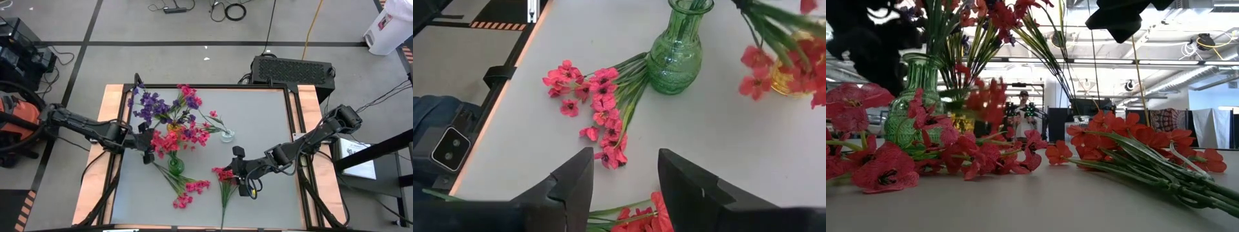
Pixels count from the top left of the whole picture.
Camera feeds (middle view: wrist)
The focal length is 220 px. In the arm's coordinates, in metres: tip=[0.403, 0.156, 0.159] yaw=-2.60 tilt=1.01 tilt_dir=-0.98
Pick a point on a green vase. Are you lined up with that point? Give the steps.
Green vase: pixel (678, 51)
Going straight down, the gripper lands at: (629, 218)
Offset right in the picture: about 0.074 m
Offset up in the picture: about 0.187 m
Picture right, in the arm's axes = (cos(yaw), sin(yaw)) = (cos(-2.60), sin(-2.60)) = (-0.857, -0.516)
Picture up, in the arm's axes = (-sin(yaw), cos(yaw)) = (0.516, -0.857)
Move = offset right * picture right + offset up * picture up = 0.074 * (-0.857, -0.516) + 0.187 * (0.516, -0.857) = (0.033, -0.198) m
Target = tip + move = (0.403, 0.156) + (0.033, -0.198) = (0.436, -0.042) m
Length of the move = sqrt(0.033^2 + (-0.198)^2) = 0.201 m
Lined up (within 0.02 m)? 0.201 >= 0.02, so no
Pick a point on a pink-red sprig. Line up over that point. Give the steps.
Pink-red sprig: pixel (599, 110)
Going straight down, the gripper lands at: (629, 218)
Offset right in the picture: about -0.030 m
Offset up in the picture: about 0.132 m
Picture right, in the arm's axes = (cos(yaw), sin(yaw)) = (cos(-2.60), sin(-2.60)) = (-0.857, -0.516)
Picture up, in the arm's axes = (-sin(yaw), cos(yaw)) = (0.516, -0.857)
Move = offset right * picture right + offset up * picture up = -0.030 * (-0.857, -0.516) + 0.132 * (0.516, -0.857) = (0.094, -0.098) m
Target = tip + move = (0.403, 0.156) + (0.094, -0.098) = (0.497, 0.058) m
Length of the move = sqrt(0.094^2 + (-0.098)^2) = 0.136 m
Lined up before the move (within 0.02 m)? 0.136 >= 0.02, so no
